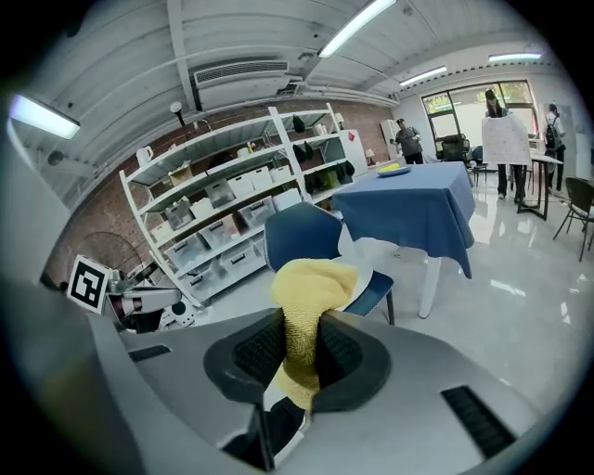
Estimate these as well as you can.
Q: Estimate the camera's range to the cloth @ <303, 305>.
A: Approximately 95 mm
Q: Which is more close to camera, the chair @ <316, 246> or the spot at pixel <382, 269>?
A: The chair @ <316, 246>
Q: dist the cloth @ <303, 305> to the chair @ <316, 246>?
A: Approximately 678 mm
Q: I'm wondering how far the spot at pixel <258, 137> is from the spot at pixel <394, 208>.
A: Approximately 2296 mm
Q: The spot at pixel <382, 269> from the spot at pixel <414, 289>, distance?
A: Approximately 340 mm
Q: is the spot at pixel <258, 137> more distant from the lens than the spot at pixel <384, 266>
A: Yes
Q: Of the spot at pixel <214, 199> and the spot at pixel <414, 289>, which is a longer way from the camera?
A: The spot at pixel <214, 199>
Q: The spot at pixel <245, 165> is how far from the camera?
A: Approximately 1664 mm
